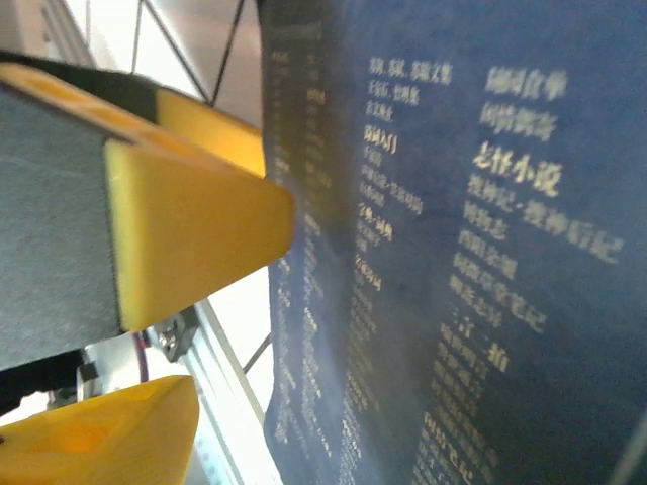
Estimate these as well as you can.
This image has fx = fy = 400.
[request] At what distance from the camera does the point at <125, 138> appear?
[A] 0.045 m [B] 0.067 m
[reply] [B]
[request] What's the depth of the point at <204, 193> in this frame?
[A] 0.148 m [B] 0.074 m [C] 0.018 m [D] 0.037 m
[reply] [B]
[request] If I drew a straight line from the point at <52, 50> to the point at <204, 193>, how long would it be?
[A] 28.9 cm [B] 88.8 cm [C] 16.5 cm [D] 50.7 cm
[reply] [D]
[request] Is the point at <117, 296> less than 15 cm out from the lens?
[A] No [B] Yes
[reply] [B]
